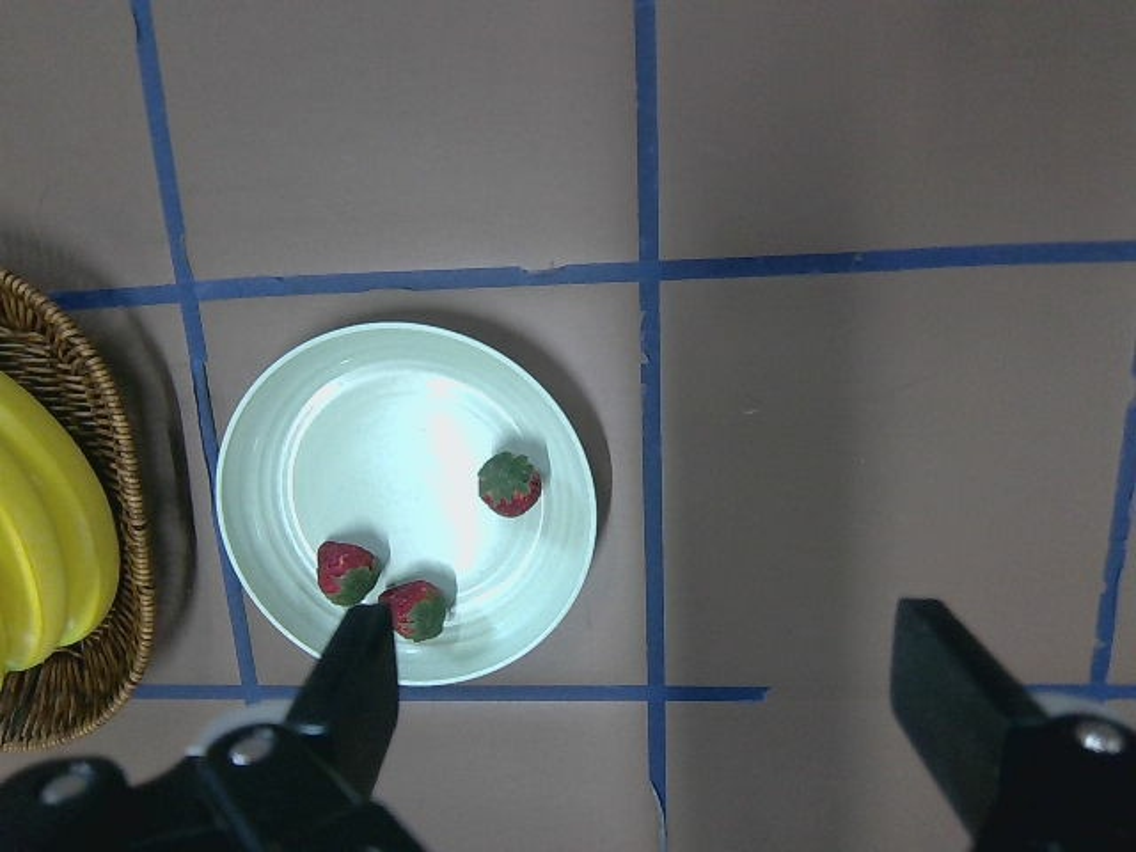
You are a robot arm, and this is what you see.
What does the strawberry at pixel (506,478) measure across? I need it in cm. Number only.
3.1
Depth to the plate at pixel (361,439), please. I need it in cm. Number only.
43.3
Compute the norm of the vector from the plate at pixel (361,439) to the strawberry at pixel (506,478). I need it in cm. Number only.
8.5
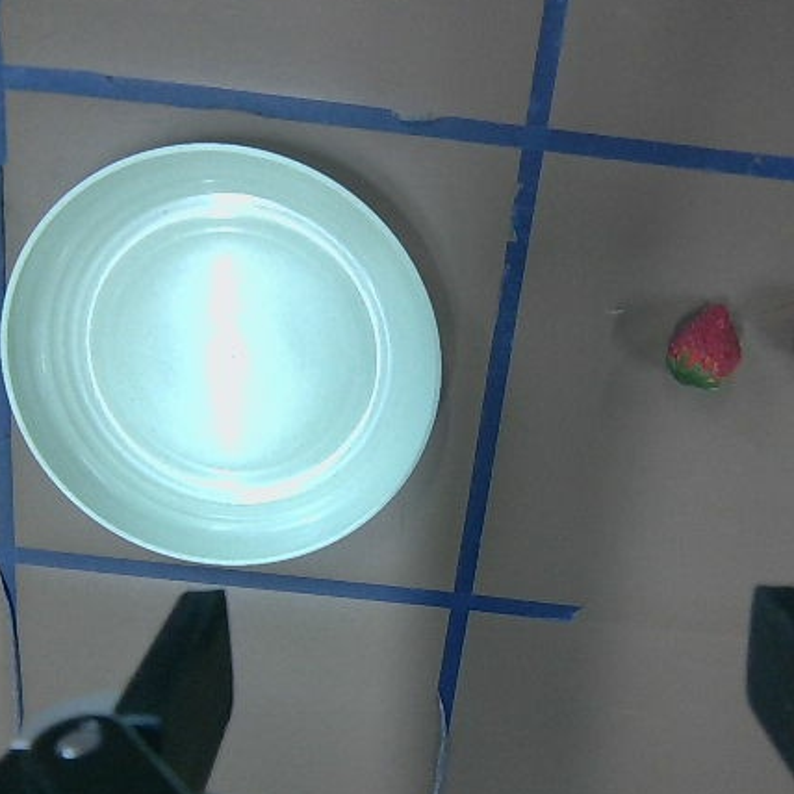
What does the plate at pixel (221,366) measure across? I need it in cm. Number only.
19.6
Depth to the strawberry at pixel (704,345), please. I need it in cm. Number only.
38.5
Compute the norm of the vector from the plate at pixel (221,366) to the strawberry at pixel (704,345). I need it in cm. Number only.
22.1
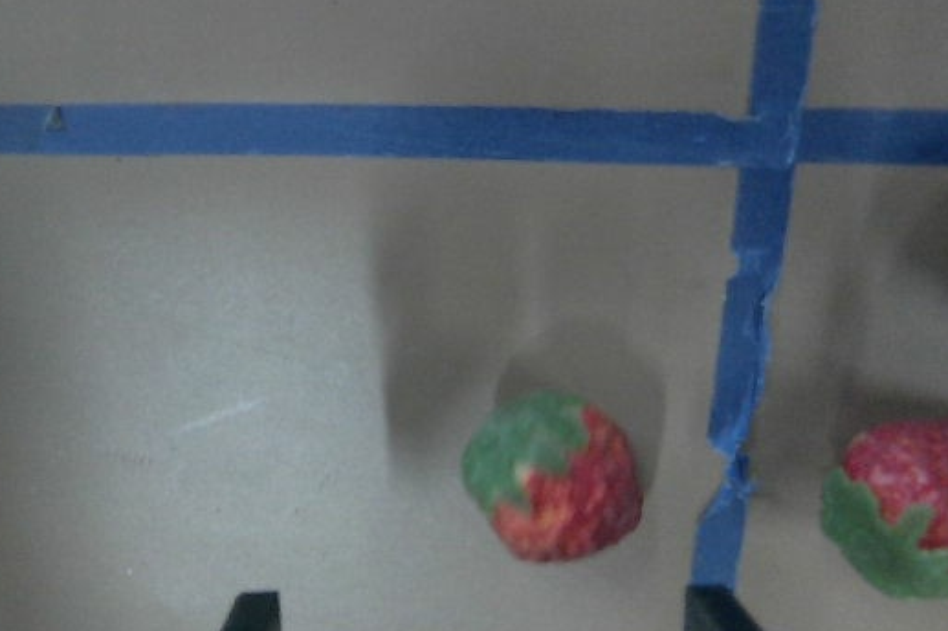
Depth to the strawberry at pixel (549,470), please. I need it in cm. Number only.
15.0
